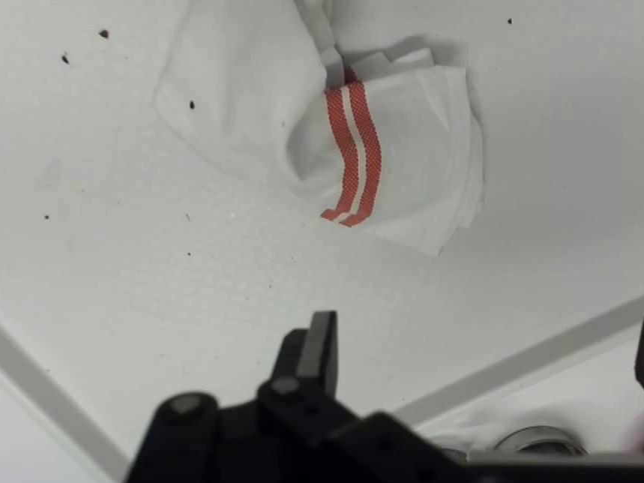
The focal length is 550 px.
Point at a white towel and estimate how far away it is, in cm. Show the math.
Pixel: (253, 79)
Opposite edges: (178, 38), (482, 187)
Size in the image = sqrt((482 - 178)**2 + (187 - 38)**2) = 339 px
True size ~ 22.5 cm
Distance from the camera = focal length * true size / size in the image = 550 * 22.5 / 339 = 36.5 cm
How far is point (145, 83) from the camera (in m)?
0.355
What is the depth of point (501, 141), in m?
0.390
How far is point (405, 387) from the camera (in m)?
0.477
